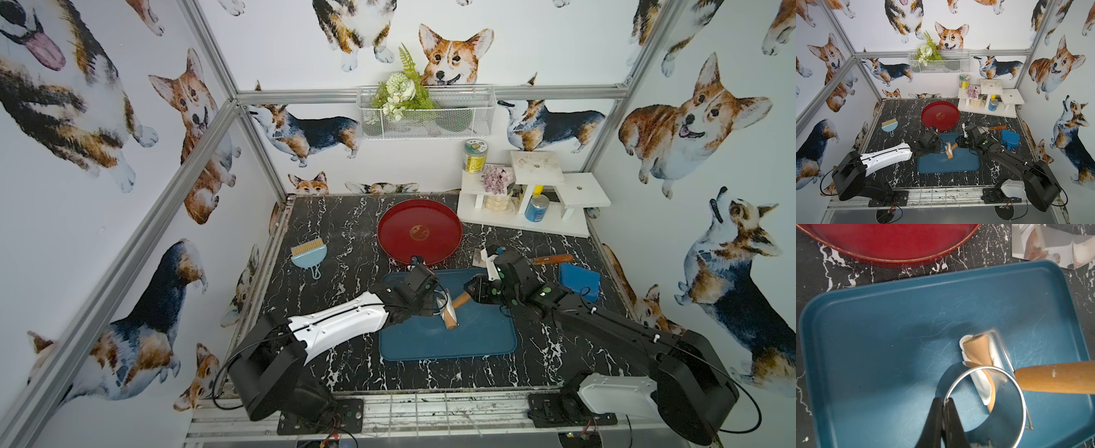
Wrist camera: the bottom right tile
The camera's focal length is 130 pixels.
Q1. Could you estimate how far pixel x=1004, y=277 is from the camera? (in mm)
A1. Approximately 199 millimeters.

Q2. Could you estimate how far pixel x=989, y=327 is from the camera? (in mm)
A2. Approximately 186 millimeters.

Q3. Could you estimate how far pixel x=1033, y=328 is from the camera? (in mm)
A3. Approximately 201 millimeters.

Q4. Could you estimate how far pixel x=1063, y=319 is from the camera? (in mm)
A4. Approximately 216 millimeters.

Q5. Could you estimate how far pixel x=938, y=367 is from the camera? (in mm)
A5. Approximately 168 millimeters.

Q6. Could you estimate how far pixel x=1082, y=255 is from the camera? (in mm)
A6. Approximately 241 millimeters.

